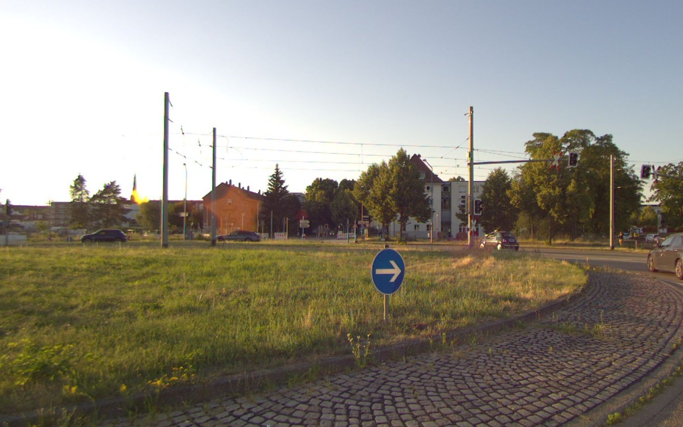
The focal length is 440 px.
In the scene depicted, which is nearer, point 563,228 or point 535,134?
point 535,134

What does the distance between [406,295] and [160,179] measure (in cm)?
2161

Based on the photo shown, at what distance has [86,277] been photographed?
31.1ft

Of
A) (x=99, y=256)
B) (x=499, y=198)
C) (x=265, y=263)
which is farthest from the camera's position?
(x=499, y=198)

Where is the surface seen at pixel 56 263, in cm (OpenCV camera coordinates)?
(-707, 120, 1139)

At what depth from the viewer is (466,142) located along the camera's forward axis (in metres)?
26.8

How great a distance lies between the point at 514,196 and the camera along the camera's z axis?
1870 inches

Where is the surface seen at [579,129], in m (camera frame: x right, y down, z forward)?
(28.46, -9.63, 51.10)

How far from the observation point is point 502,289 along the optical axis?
25.8 feet

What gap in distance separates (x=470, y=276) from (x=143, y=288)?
6.99 metres

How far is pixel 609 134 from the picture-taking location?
167ft

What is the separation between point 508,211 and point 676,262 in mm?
47450

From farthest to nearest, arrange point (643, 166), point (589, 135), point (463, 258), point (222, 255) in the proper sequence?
point (589, 135) > point (643, 166) > point (463, 258) > point (222, 255)

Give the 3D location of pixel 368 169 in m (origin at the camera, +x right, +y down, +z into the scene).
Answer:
(4.31, -6.80, 70.74)

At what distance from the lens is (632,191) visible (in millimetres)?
57778

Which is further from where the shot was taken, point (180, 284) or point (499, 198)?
point (499, 198)

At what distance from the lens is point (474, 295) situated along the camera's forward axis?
7442mm

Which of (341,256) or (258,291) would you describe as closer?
(258,291)

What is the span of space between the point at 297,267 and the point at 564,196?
40.6 metres

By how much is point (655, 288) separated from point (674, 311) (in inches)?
120

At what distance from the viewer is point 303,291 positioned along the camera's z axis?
769 cm

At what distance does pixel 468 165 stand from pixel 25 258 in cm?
2210

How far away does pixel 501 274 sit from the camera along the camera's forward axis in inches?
441
